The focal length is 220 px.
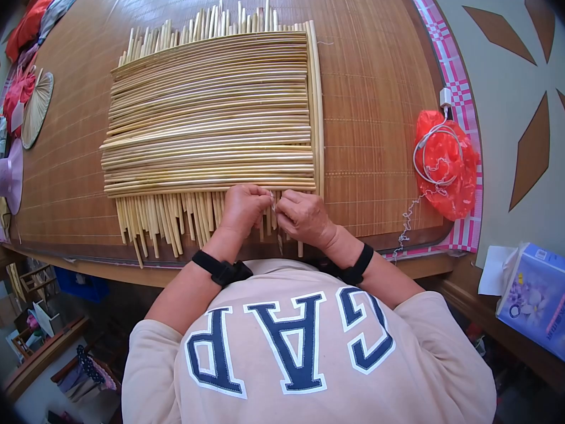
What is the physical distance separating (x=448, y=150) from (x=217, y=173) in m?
0.518

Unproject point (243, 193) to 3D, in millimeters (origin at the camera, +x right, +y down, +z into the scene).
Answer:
(-64, -30, 352)

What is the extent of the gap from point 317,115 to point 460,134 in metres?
0.361

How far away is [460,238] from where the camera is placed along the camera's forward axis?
44.3 cm

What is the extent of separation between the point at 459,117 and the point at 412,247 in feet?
1.228

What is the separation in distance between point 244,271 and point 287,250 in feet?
0.379

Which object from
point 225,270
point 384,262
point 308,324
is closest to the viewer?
point 308,324

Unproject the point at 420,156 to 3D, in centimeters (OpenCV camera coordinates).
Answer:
(31.1, -12.5, 41.1)

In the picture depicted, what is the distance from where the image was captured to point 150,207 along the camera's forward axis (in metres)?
0.413

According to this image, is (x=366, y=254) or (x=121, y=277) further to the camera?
(x=121, y=277)

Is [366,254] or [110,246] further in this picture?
[110,246]

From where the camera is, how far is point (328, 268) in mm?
431

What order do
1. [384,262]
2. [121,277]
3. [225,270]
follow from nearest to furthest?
[225,270], [384,262], [121,277]

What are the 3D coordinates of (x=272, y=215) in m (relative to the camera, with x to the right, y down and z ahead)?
(-0.020, 0.007, 0.424)

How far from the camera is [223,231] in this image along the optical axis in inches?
12.45

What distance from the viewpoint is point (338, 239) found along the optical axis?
360mm

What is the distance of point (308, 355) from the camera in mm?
174

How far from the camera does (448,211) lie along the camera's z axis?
391 mm

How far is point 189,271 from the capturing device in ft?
0.932

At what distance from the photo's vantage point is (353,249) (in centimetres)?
35.3

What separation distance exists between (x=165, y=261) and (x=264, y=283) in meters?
0.290

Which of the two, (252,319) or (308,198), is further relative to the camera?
(308,198)

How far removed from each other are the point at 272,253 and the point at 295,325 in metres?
0.253
